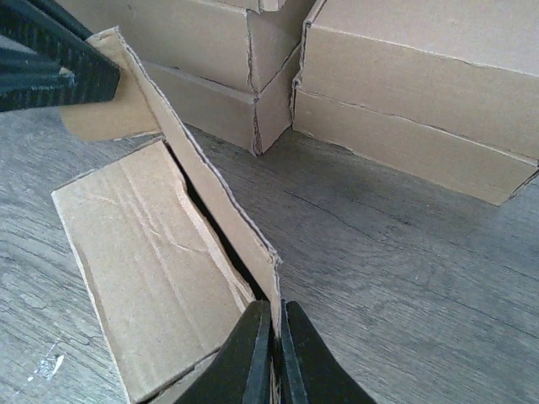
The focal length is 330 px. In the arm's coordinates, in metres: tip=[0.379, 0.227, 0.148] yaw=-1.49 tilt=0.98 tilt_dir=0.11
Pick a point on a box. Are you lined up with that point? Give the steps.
Box: at (165, 244)
Spot straight below the gripper: (273, 320)
Error right in the image ≈ -0.048 m
Error up in the image ≈ 0.037 m
Image right, in the arm's axes = (cos(yaw), sin(yaw)) = (cos(-1.49), sin(-1.49)) = (0.081, -0.997)
Image up, in the arm's axes = (-sin(yaw), cos(yaw)) = (0.997, 0.081)
Move = error right * image right + error up * image up = -0.048 * (0.081, -0.997) + 0.037 * (0.997, 0.081) = (0.033, 0.051) m
Target = tip + move = (0.379, 0.227) + (0.033, 0.051) = (0.412, 0.278) m
Distance to move = sqrt(0.033^2 + 0.051^2) = 0.061 m
Lined up (within 0.02 m)? 0.061 >= 0.02, so no
